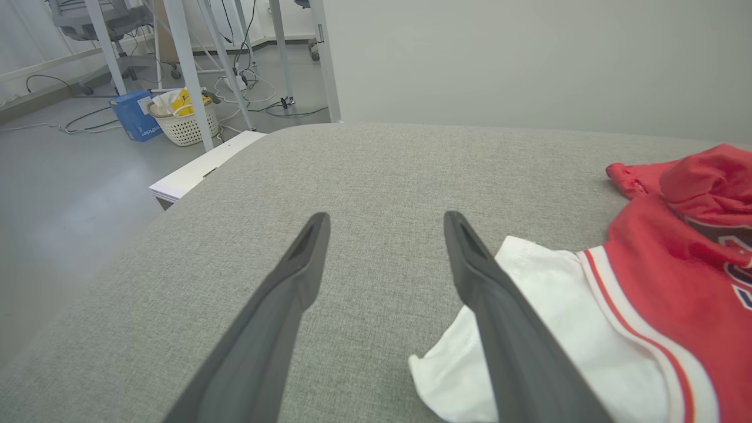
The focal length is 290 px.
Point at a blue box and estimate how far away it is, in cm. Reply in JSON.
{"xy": [142, 128], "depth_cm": 133.4}
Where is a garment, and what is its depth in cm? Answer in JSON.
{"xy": [670, 268], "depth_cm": 16.8}
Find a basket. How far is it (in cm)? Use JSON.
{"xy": [178, 127], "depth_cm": 123.8}
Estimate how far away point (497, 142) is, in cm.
34.2
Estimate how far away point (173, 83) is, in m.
2.097
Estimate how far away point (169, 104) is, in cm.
131.5
